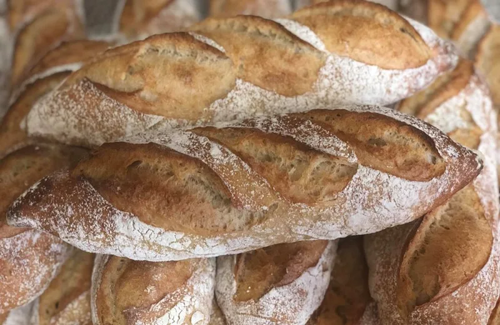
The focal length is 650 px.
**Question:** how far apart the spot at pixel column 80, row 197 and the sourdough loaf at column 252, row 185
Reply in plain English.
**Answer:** approx 110 mm

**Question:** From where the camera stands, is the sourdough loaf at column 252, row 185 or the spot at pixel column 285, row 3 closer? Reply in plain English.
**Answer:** It looks like the sourdough loaf at column 252, row 185 is nearer.

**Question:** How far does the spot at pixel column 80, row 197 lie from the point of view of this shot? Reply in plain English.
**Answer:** 409 mm.

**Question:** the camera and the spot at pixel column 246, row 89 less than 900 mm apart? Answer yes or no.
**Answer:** Yes

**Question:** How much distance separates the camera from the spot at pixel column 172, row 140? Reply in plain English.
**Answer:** About 416 mm.

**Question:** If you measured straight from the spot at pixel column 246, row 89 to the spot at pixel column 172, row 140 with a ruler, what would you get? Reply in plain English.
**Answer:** approx 66 mm

